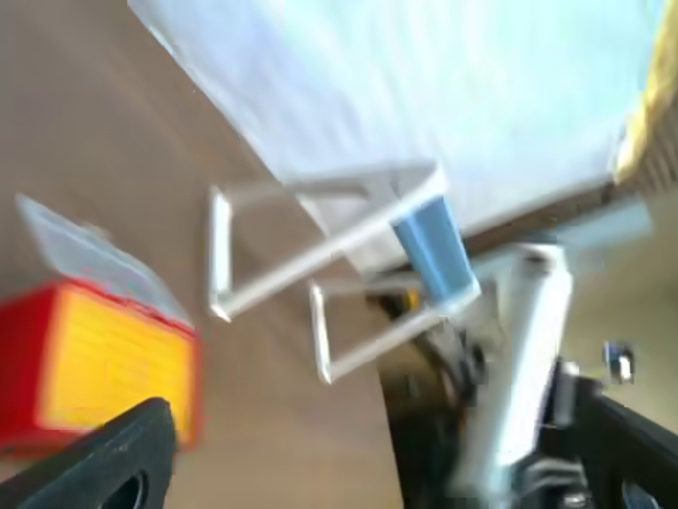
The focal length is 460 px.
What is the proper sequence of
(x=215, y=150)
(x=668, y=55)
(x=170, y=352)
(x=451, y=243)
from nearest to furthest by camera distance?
(x=170, y=352)
(x=451, y=243)
(x=215, y=150)
(x=668, y=55)

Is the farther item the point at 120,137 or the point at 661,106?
the point at 661,106

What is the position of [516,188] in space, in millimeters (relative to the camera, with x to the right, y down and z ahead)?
(405, -150, 1021)

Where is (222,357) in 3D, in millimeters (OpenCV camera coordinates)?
(-122, 108, 491)

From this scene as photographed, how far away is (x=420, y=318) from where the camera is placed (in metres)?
0.693

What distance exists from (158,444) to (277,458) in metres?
0.478

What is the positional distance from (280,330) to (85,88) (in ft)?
1.209

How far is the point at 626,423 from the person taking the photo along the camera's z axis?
0.242 feet

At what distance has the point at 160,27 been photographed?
1.826ft

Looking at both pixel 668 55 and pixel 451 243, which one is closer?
pixel 451 243

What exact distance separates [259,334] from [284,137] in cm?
33.3

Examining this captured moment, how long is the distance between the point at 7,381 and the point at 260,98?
51.9 cm

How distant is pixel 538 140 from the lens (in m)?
0.891

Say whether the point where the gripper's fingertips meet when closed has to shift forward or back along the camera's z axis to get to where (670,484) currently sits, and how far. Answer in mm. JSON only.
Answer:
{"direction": "back", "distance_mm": 35}

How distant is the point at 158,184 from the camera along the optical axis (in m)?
0.478

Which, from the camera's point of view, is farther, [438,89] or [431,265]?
[438,89]

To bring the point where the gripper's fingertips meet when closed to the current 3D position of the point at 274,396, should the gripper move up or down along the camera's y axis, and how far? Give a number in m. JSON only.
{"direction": "down", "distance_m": 0.139}

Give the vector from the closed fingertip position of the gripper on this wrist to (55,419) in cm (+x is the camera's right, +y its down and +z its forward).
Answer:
(-14.5, 4.5, 13.6)

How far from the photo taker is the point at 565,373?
27.0cm

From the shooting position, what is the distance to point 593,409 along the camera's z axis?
0.085 m

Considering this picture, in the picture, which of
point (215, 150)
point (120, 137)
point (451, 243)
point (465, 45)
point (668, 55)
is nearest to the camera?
point (120, 137)

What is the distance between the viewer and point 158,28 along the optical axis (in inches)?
21.96

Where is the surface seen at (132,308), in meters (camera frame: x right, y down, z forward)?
(-0.132, 0.035, 0.300)

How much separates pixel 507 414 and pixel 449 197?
2.550 ft

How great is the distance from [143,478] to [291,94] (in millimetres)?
651

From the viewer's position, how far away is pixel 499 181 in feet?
3.234

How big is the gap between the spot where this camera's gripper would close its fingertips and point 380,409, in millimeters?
950
